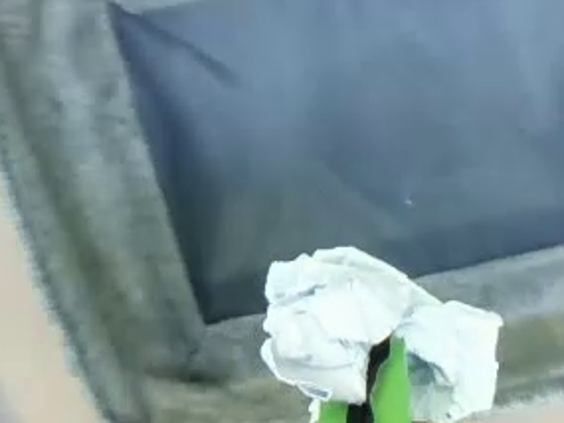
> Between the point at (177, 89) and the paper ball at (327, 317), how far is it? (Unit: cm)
20.9
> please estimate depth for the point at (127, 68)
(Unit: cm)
32.3
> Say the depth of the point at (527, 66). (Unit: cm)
30.4
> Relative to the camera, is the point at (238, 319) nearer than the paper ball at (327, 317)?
No
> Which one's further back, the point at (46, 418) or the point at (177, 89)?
point at (46, 418)
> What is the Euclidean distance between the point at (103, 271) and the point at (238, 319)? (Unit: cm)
7.2
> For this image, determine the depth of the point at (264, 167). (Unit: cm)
33.2
